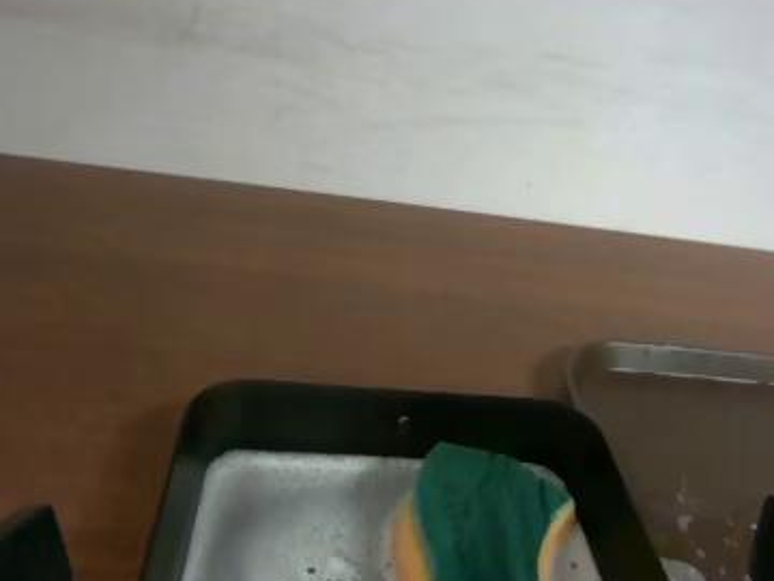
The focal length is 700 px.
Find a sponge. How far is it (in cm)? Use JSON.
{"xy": [486, 517], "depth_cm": 28.0}
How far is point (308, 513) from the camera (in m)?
0.304
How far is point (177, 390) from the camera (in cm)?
36.6
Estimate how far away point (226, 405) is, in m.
0.320
